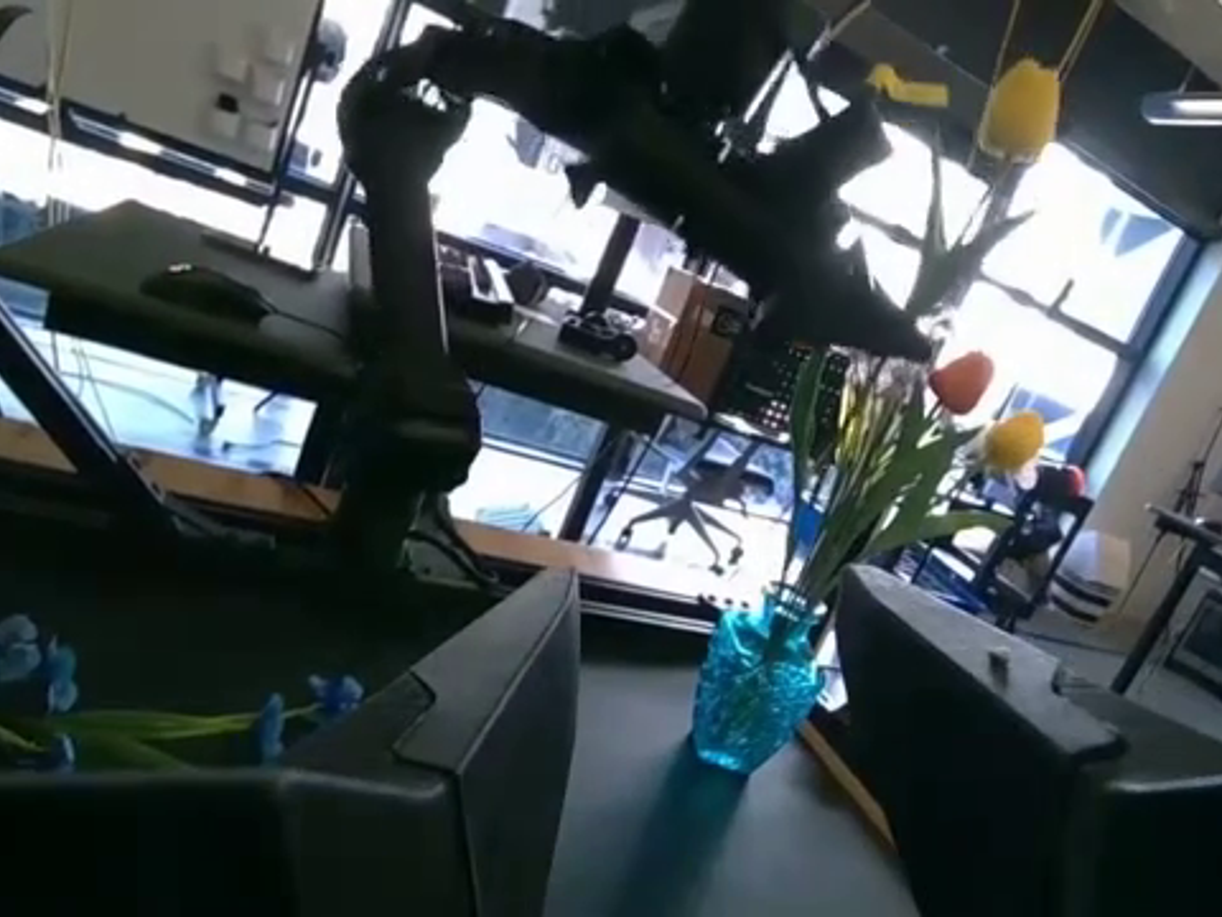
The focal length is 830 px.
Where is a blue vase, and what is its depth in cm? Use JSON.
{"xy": [759, 673], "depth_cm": 54.7}
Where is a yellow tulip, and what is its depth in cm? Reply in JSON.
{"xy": [1014, 441], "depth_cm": 53.0}
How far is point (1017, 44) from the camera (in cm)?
377.8
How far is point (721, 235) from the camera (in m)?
0.423
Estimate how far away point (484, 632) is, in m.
0.083
